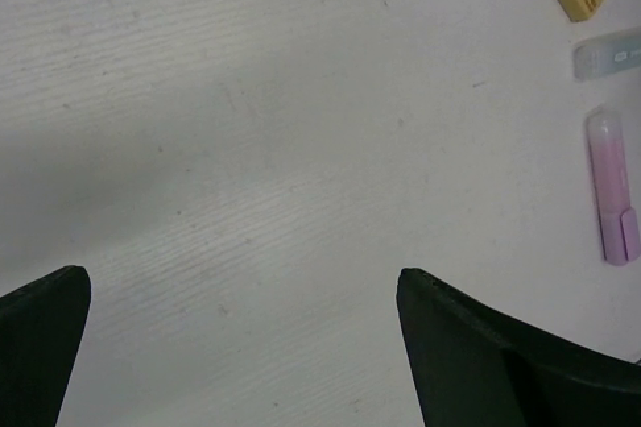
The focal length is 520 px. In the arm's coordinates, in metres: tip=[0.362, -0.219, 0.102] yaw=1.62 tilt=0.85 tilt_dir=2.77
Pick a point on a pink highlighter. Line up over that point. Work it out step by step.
Pink highlighter: pixel (620, 231)
Where the gripper would land: (158, 231)
Error right in the image ≈ 0.334 m
Error up in the image ≈ -0.022 m
Image right, in the arm's axes = (cos(yaw), sin(yaw)) = (cos(1.62), sin(1.62)) = (-0.049, 0.999)
Image up, in the arm's axes = (-sin(yaw), cos(yaw)) = (-0.999, -0.049)
Move = error right · image right + error up · image up = 0.334 · (-0.049, 0.999) + (-0.022) · (-0.999, -0.049) = (0.006, 0.335) m
New position = tip + move = (0.362, -0.219) + (0.006, 0.335) = (0.368, 0.116) m
Distance to move = √(0.006² + 0.335²) = 0.335 m
Lined up to begin with (within 0.02 m)? 0.335 ≥ 0.02, so no
